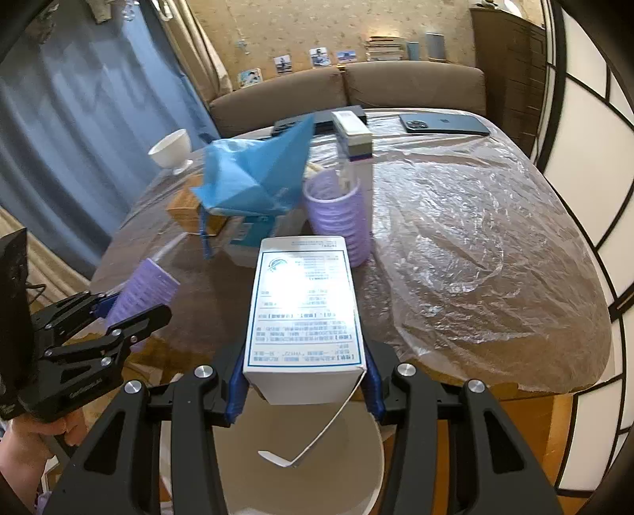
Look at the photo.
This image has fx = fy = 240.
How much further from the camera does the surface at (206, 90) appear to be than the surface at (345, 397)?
116.8 centimeters.

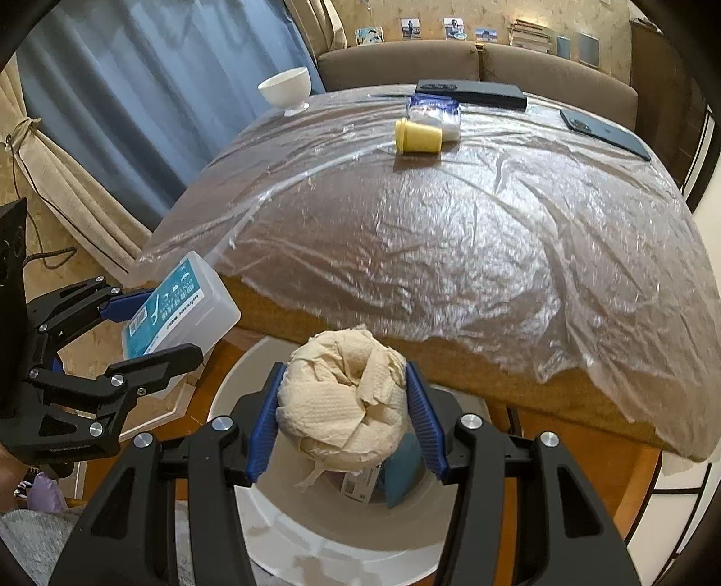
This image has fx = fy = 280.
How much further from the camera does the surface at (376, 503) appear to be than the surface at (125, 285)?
4.7 centimeters.

